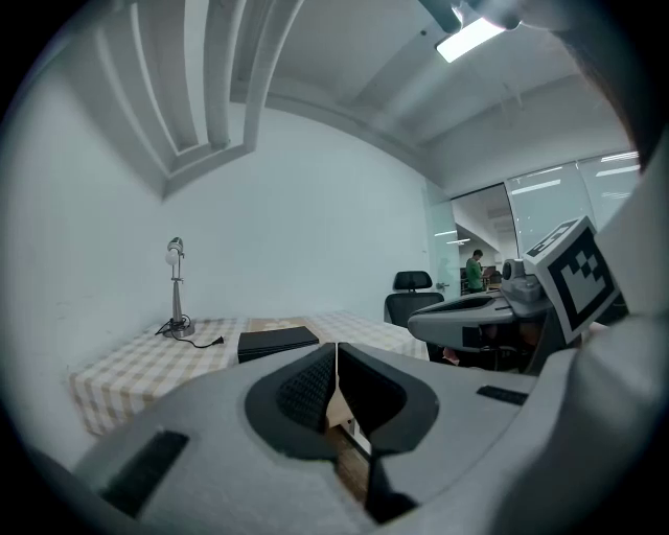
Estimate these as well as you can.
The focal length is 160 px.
Work out how far the box @ x=276, y=341 is from the camera's viewpoint. Use centimetres.

~37.0 centimetres

i need the depth for pixel x=339, y=137
Use centimetres.

~123.5 centimetres

What's the distance between the box @ x=276, y=341 and pixel x=438, y=187 (centimetres)?

~282.2 centimetres

So how far away from us is pixel x=358, y=144 in this picture (centimetres)?

~133.9 centimetres

Please tell me the depth of pixel x=354, y=356 as seen from the camera. Use centimetres.

~8.5 centimetres

How far from the camera would you say pixel x=305, y=186 is (centimetres)?

~105.4 centimetres

I want the one farther from the camera, pixel x=303, y=363 or pixel x=340, y=139.

pixel x=340, y=139

